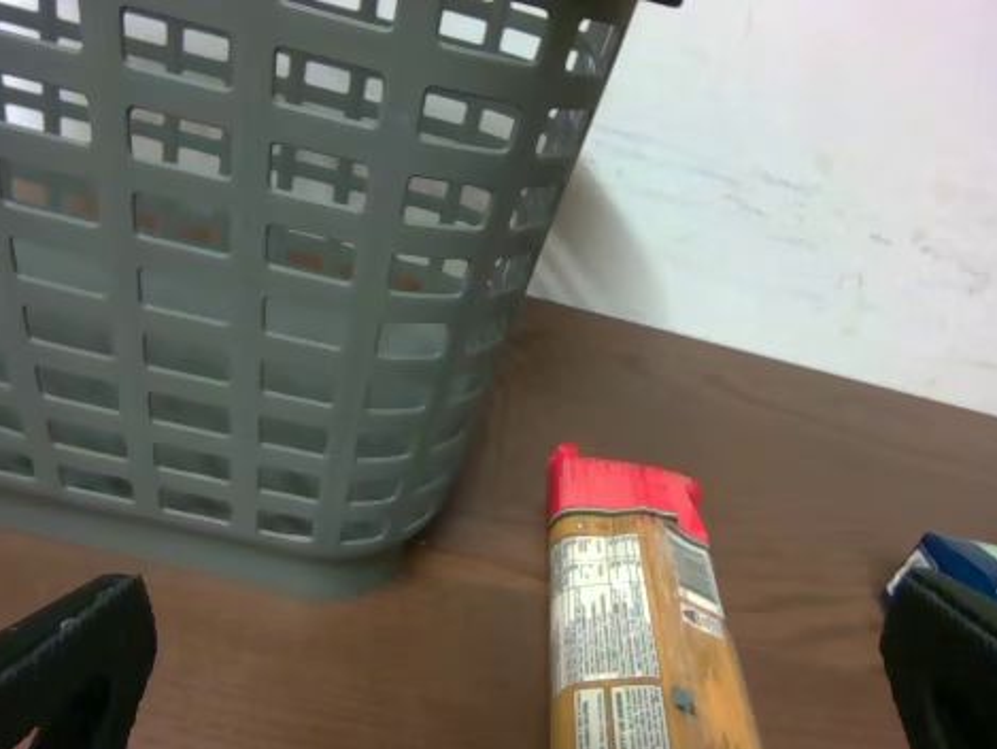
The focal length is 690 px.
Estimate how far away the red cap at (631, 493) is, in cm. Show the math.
Real size ≈ 8.1 cm
Edges: (548, 482), (698, 503)
Size in pixels = √((698 - 548)² + (503 - 482)²) = 151 px
Depth = focal length × real size / size in pixels = 690 × 8.1 / 151 = 37.0 cm
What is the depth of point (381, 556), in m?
0.295
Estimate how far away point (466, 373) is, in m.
0.238
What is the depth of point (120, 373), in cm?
22.0
